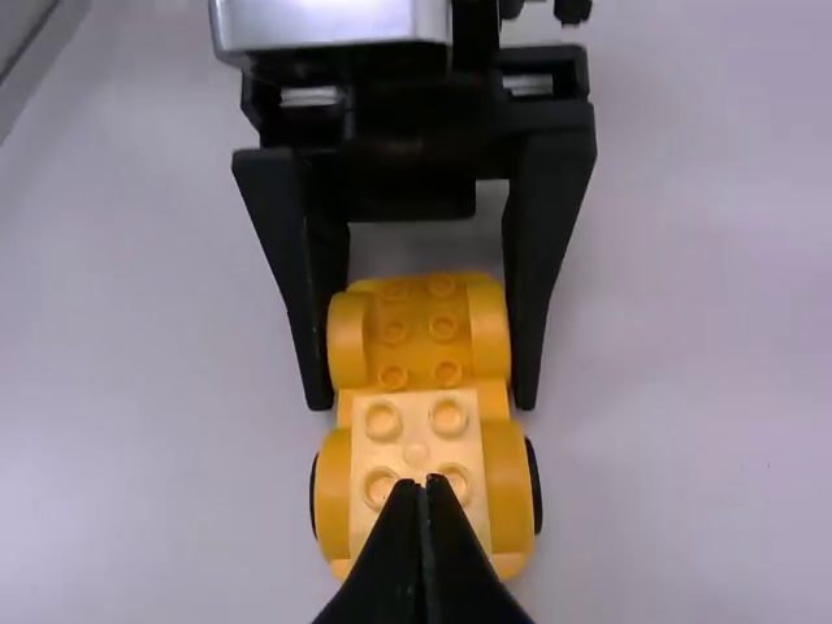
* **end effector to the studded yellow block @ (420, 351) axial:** 6.2 cm
